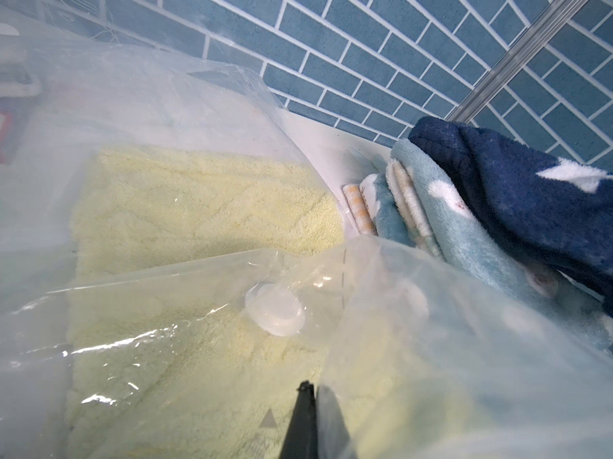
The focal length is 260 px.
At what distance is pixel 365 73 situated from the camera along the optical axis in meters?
0.490

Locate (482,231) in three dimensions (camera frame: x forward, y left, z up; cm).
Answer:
(27.2, -19.2, -0.3)

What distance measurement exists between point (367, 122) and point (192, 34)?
35.9 cm

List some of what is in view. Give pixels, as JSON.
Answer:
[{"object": "round valve", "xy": [276, 310]}]

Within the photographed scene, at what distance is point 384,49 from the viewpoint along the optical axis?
466 millimetres

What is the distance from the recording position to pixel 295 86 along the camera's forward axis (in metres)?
0.475

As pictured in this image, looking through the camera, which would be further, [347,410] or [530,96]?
[530,96]

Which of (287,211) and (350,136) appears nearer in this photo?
(287,211)

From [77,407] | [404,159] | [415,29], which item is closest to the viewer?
[77,407]

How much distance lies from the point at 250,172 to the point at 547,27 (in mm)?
644

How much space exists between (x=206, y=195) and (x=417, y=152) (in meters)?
0.252

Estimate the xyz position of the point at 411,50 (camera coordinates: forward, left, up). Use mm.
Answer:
(481, -193, 306)

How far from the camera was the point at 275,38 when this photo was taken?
0.409 metres

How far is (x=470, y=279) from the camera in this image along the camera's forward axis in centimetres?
25.5

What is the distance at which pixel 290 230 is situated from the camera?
25.3 centimetres

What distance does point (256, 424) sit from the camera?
15.8 cm

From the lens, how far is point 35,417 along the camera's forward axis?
5.59 inches

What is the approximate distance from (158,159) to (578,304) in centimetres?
42.6
